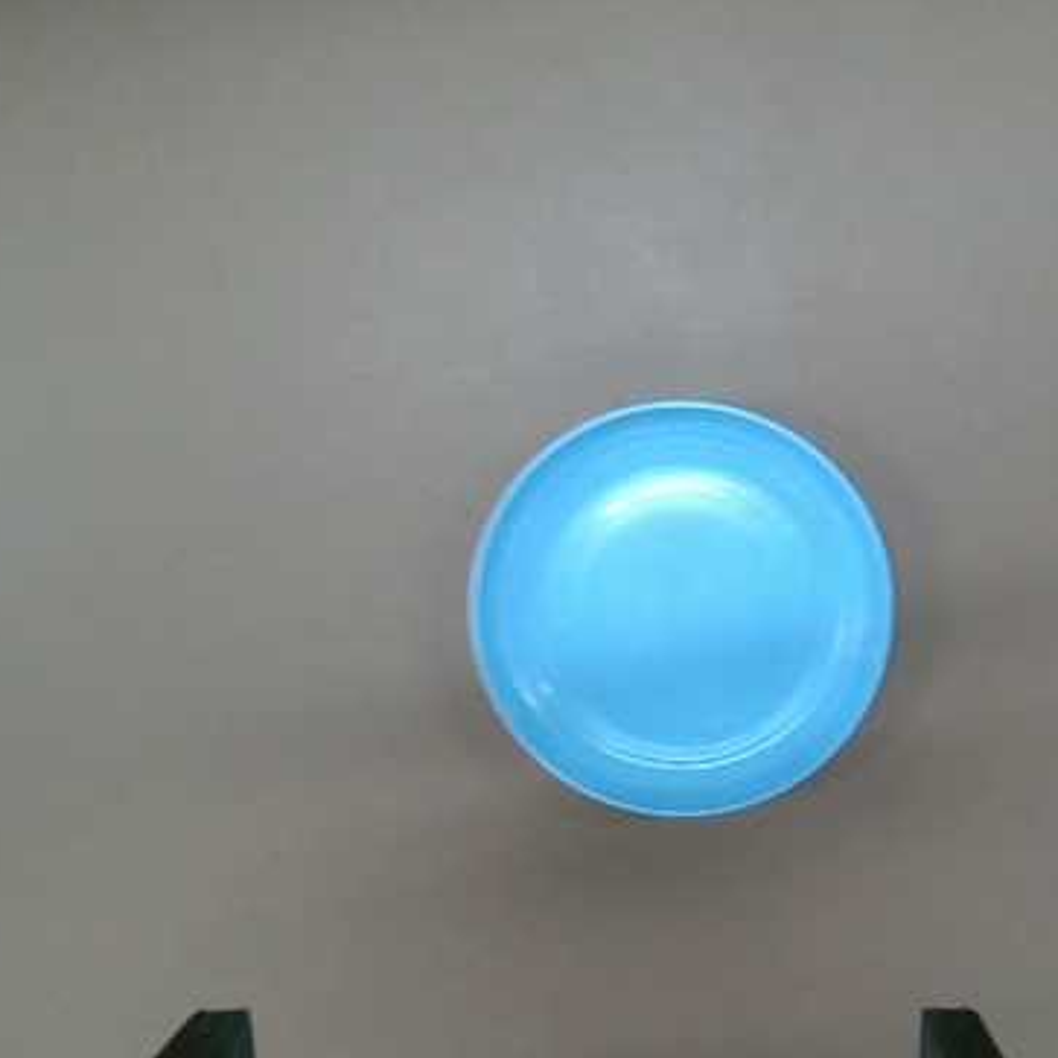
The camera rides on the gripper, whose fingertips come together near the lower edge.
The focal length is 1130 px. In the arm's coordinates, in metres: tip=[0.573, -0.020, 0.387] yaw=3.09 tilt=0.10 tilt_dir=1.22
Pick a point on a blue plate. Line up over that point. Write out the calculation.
Blue plate: at (683, 610)
Spot straight below the gripper: (664, 589)
Error right in the picture ≈ 0.010 m
Error up in the picture ≈ -0.011 m
Picture right, in the arm's axes = (cos(yaw), sin(yaw)) = (cos(3.09), sin(3.09)) = (-0.999, 0.052)
Picture up, in the arm's axes = (-sin(yaw), cos(yaw)) = (-0.052, -0.999)
Move = error right · picture right + error up · picture up = 0.010 · (-0.999, 0.052) + (-0.011) · (-0.052, -0.999) = (-0.009, 0.012) m
New position = tip + move = (0.573, -0.020) + (-0.009, 0.012) = (0.564, -0.008) m
Length of the move = √((-0.009)² + 0.012²) = 0.015 m
Lined up before moving (within 0.02 m)? 0.015 < 0.02, so yes
